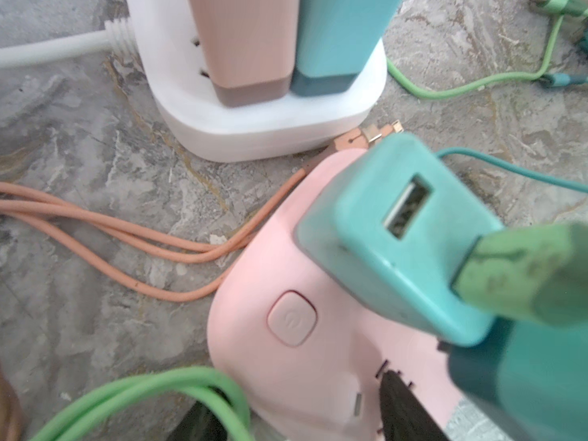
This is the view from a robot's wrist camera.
Input: If columns are counted from the image's right edge, is the green plug at <558, 274>'s column number minus the teal plug at <389, 230>'s negative or positive?
Output: Negative.
Input: Sliding the camera sideways to centre the teal plug at <389, 230>, which way should it move, right or left?
Output: Right.
